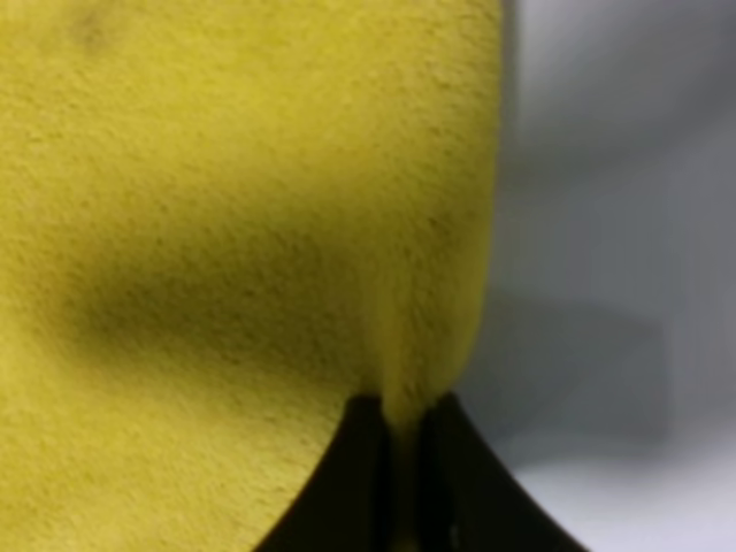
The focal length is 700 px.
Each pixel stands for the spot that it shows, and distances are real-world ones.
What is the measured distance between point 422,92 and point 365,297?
1.36 inches

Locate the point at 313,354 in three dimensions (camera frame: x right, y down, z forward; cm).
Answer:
(-1.1, 1.3, 12.2)

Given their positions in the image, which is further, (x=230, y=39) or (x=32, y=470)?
(x=32, y=470)

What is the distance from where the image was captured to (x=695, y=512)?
0.113m

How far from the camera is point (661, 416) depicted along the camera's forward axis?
11.0 centimetres

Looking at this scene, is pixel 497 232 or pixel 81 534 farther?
pixel 81 534

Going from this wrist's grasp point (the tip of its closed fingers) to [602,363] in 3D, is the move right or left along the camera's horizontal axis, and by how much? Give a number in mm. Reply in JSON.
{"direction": "right", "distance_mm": 33}

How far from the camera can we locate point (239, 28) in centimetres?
11.1

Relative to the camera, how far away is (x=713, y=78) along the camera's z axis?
0.335ft

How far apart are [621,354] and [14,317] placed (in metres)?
0.110

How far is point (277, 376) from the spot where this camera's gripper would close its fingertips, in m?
0.024

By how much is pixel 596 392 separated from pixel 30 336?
0.104 meters

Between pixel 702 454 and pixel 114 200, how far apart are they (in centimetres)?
10.8

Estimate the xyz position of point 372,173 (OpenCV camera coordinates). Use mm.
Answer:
(0, -18, 115)

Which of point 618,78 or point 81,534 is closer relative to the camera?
point 618,78

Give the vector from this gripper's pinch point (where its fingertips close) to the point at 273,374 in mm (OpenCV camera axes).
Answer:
(-21, -13, 0)

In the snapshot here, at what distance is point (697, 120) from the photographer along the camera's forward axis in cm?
10.3

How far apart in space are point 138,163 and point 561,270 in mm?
75

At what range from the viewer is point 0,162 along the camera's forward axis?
0.421 feet

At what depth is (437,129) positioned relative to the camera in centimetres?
11.0

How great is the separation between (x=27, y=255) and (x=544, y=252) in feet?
0.308

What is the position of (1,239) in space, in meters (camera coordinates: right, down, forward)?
(-0.069, -0.008, 0.131)

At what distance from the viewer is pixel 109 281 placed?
0.422 ft

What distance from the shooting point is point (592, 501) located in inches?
3.44
